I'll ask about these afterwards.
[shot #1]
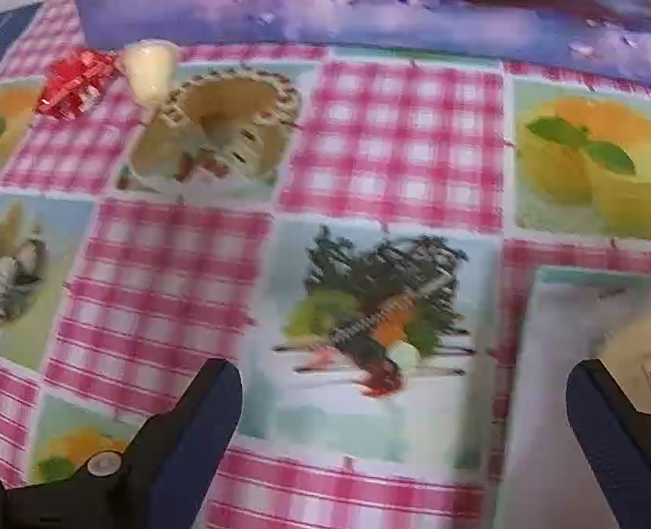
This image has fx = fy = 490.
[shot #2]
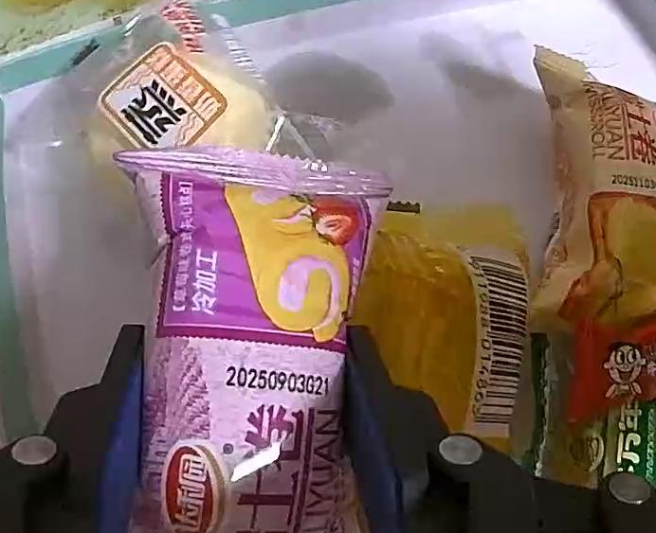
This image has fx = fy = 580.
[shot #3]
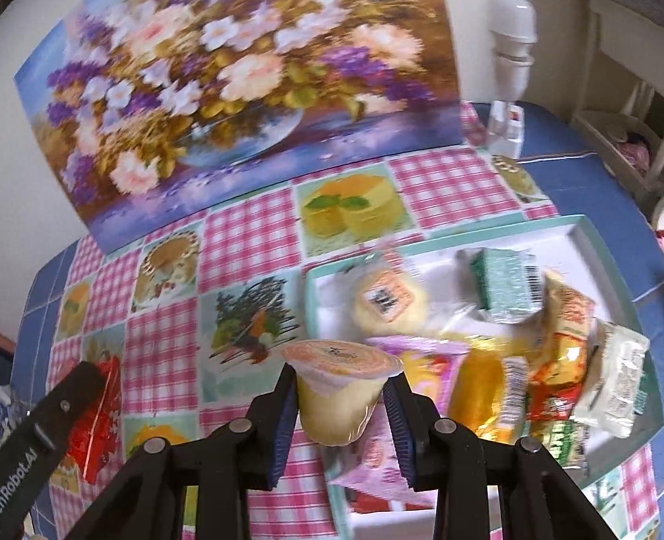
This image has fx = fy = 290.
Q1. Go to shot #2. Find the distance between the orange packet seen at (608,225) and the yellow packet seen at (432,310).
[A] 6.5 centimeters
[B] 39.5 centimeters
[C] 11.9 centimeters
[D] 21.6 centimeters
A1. A

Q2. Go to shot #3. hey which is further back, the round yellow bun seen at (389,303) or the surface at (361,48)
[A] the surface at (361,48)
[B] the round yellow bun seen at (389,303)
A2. A

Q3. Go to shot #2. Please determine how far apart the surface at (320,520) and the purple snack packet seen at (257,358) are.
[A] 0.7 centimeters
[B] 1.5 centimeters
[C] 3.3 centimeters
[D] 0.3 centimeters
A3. C

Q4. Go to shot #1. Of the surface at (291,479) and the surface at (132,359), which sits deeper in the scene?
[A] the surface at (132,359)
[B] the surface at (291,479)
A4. A

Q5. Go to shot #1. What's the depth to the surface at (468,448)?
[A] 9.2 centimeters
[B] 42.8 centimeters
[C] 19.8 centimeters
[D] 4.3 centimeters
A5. C

